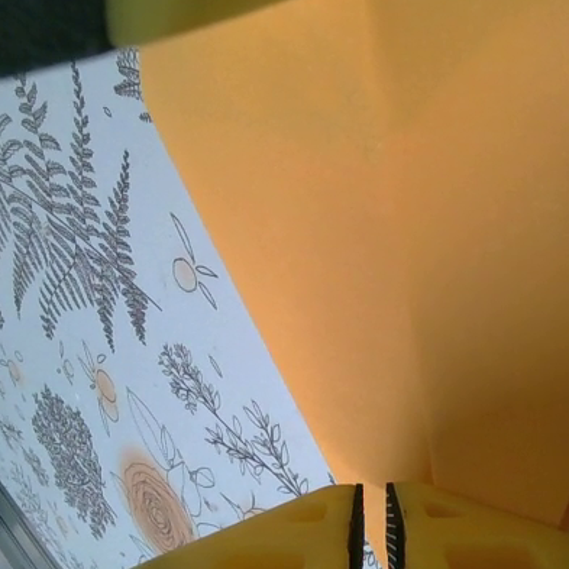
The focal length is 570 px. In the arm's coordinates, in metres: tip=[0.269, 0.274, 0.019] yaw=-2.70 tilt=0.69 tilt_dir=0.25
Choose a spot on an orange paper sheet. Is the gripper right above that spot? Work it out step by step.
Orange paper sheet: at (433, 152)
Where the gripper would land: (397, 490)
Error right in the image ~ 0.007 m
Error up in the image ~ 0.057 m
Image right, in the arm's axes = (cos(yaw), sin(yaw)) = (cos(-2.70), sin(-2.70)) = (-0.904, -0.427)
Image up, in the arm's axes = (-sin(yaw), cos(yaw)) = (0.427, -0.904)
Move = error right * image right + error up * image up = 0.007 * (-0.904, -0.427) + 0.057 * (0.427, -0.904) = (0.018, -0.055) m
New position = tip + move = (0.269, 0.274) + (0.018, -0.055) = (0.287, 0.219) m
Length of the move = sqrt(0.018**2 + (-0.055)**2) = 0.058 m
Lined up (within 0.02 m)? 0.058 >= 0.02, so no
